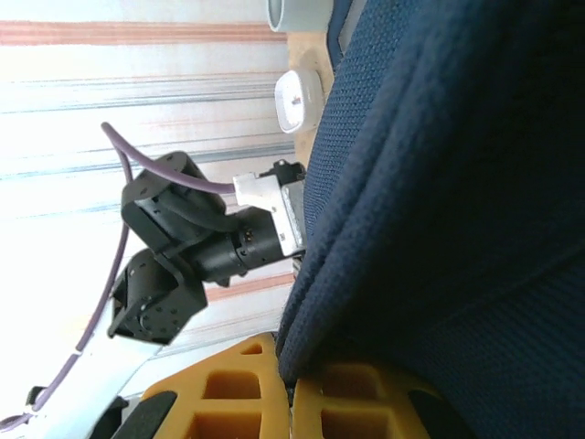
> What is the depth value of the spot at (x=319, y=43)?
52.3 centimetres
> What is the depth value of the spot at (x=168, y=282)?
28.2 centimetres
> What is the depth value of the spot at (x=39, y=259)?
65.9 centimetres
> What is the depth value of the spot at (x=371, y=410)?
5.8 centimetres
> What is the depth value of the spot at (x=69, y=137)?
62.7 centimetres
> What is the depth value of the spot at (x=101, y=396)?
32.0 centimetres
